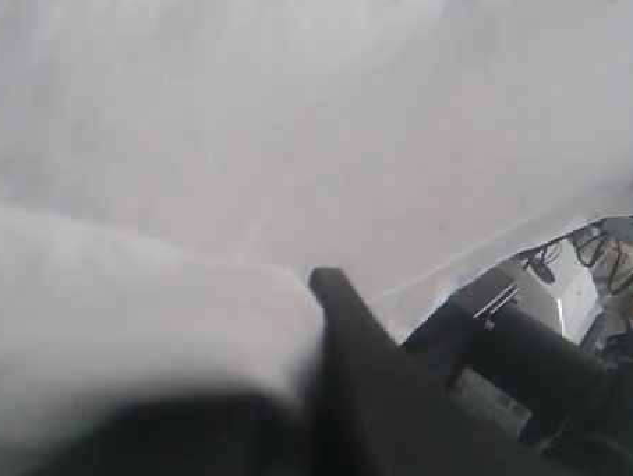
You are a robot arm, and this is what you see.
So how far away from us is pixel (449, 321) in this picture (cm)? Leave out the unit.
50.9
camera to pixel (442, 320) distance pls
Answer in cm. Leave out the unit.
50.4
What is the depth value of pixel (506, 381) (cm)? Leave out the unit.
50.7
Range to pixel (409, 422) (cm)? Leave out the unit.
7.8
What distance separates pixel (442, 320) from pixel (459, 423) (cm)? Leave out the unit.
43.3
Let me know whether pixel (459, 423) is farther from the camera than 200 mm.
No.
